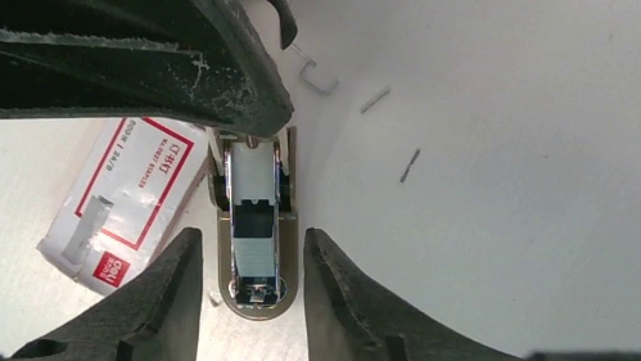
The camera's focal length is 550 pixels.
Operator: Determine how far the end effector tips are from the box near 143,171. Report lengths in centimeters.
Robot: ~5.7 cm
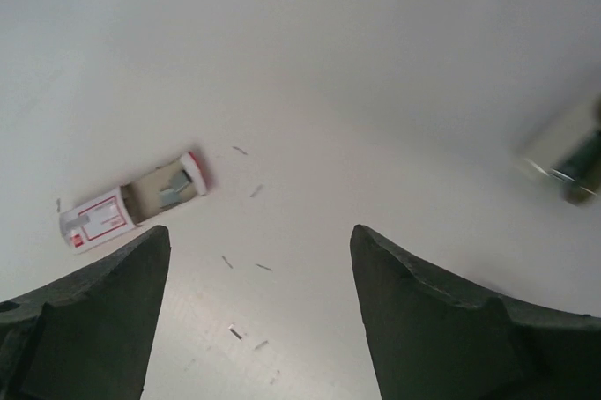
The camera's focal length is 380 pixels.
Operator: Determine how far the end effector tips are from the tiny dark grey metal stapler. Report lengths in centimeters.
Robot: ~18.9 cm
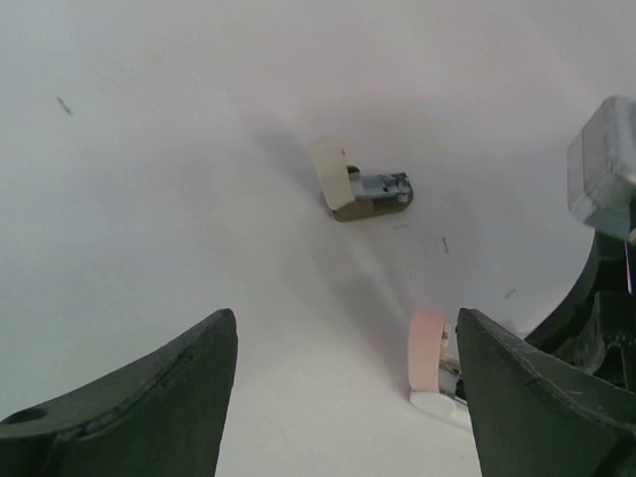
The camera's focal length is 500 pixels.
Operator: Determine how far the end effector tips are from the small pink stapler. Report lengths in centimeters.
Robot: ~13.5 cm
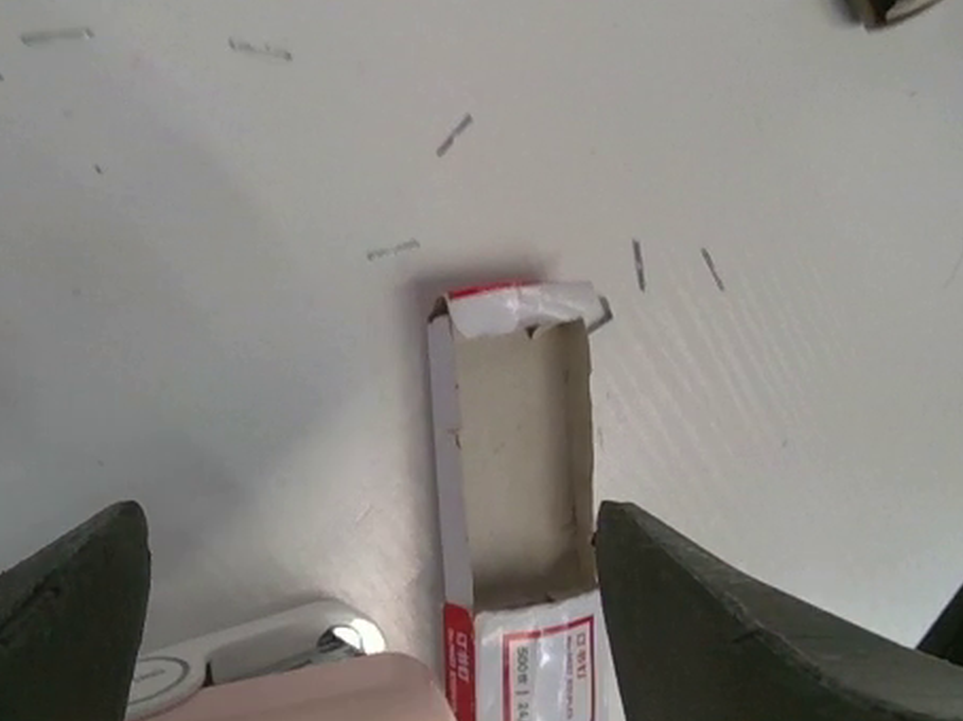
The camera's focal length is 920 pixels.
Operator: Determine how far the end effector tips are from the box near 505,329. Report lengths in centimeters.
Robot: ~6.9 cm
